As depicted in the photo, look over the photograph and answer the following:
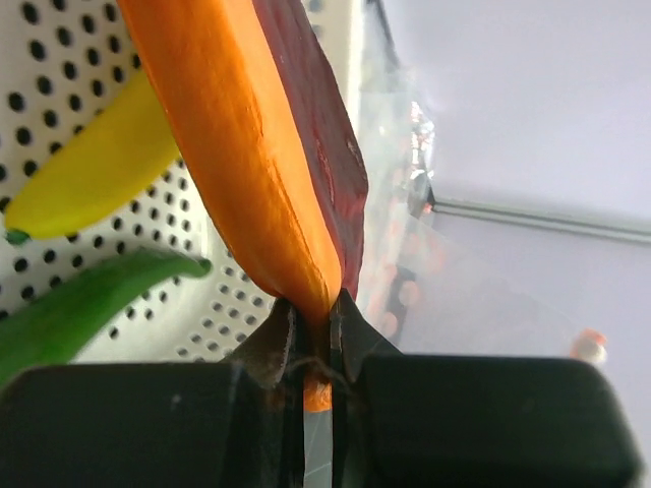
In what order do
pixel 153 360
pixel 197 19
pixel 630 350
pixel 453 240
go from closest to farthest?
1. pixel 197 19
2. pixel 153 360
3. pixel 630 350
4. pixel 453 240

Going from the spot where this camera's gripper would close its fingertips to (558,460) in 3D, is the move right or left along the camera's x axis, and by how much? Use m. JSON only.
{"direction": "right", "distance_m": 0.021}

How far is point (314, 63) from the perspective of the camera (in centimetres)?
13.7

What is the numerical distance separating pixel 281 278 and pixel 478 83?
53.0 centimetres

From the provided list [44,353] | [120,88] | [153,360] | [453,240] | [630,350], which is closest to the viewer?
[44,353]

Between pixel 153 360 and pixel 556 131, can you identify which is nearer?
pixel 153 360

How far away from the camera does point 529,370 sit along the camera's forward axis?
34mm

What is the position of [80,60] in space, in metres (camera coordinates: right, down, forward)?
(-0.097, -0.073, 0.155)

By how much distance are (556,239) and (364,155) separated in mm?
596

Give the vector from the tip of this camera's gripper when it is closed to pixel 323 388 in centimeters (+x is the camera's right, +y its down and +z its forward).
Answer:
(0.3, 2.3, -3.5)

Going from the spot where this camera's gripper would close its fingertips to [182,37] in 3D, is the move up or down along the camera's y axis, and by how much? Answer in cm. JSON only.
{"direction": "up", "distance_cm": 6.4}

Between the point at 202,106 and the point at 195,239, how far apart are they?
149 millimetres

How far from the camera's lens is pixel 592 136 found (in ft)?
1.880

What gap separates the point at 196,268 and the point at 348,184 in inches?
4.35

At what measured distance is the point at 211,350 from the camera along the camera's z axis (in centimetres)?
21.6

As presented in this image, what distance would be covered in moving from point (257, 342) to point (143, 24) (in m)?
0.076

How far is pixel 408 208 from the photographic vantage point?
0.633m

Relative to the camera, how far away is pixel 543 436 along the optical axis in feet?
0.100

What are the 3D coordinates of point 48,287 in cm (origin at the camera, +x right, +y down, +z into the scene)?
(-11.3, 1.7, 16.0)

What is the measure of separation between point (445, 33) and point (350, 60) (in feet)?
1.137

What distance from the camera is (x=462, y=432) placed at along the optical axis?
31 millimetres

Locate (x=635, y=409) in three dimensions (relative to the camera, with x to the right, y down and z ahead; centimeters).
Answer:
(55.4, 29.3, 70.9)

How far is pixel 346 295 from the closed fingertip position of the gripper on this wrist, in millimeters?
24

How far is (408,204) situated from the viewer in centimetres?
62.3

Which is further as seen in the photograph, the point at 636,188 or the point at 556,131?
the point at 636,188

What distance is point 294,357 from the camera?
0.081 metres
